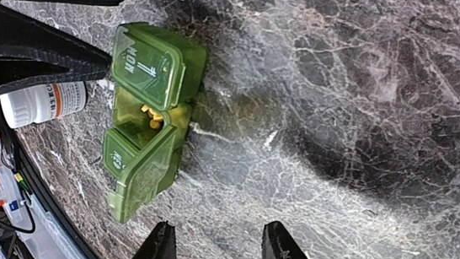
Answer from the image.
Operator: how far left-right is the white bottle seen at (41, 104) relative to the hand
Roughly is fine.
Robot: left by 118 millimetres
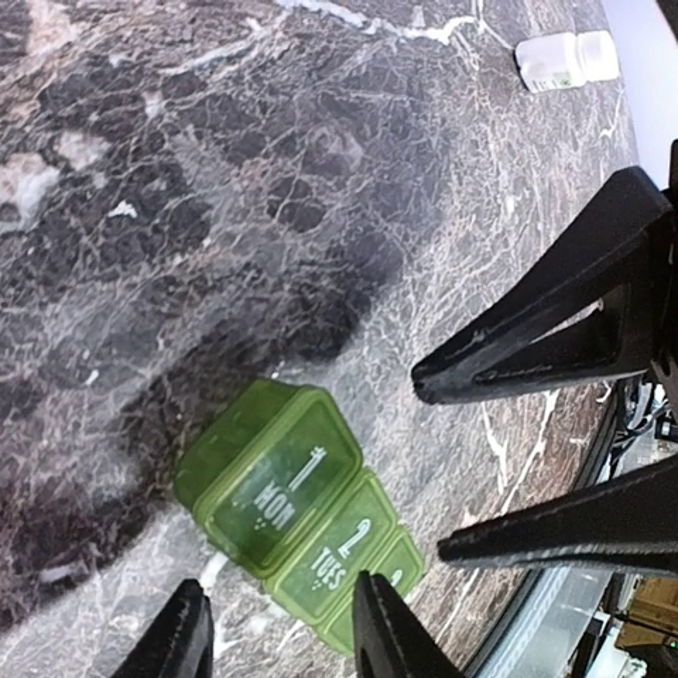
Operator: how far left-right is the white bottle seen at (565, 60) relative to the hand
Roughly is fine.
Robot: right by 142 millimetres
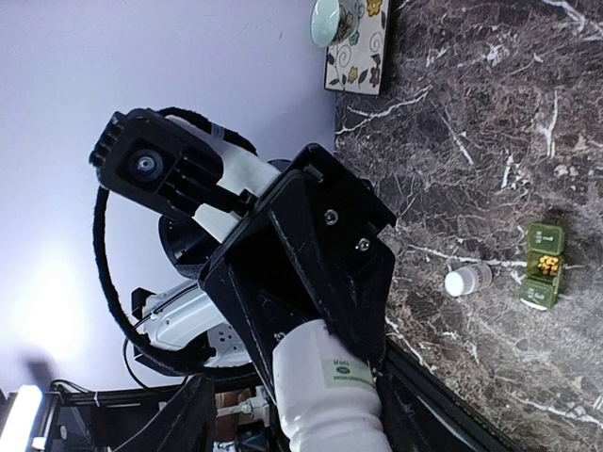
Operator: how far left-right is the white bottle seen at (327, 397) relative to the hand
Roughly is fine.
Robot: right by 9 millimetres
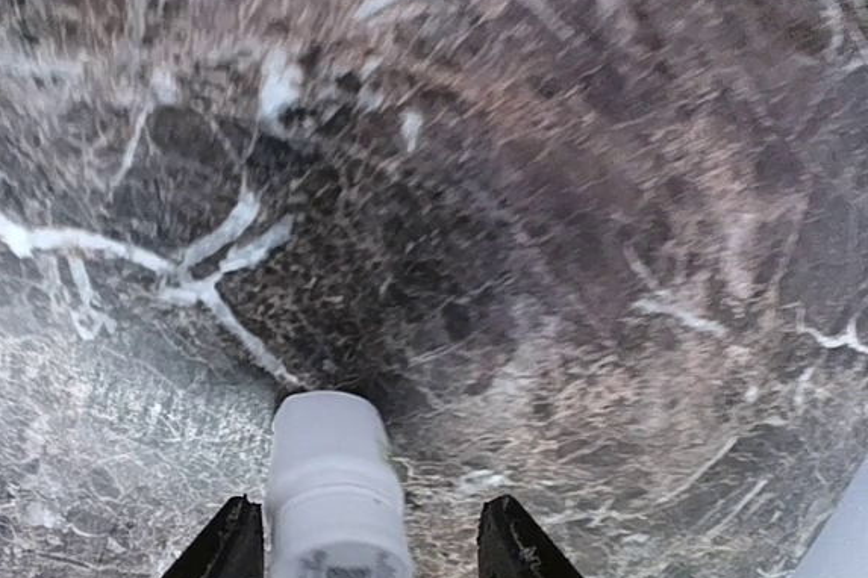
Operator: how far left-right is the white bottle seen at (341, 568) relative to the hand
Roughly is fine.
Robot: left by 5 millimetres
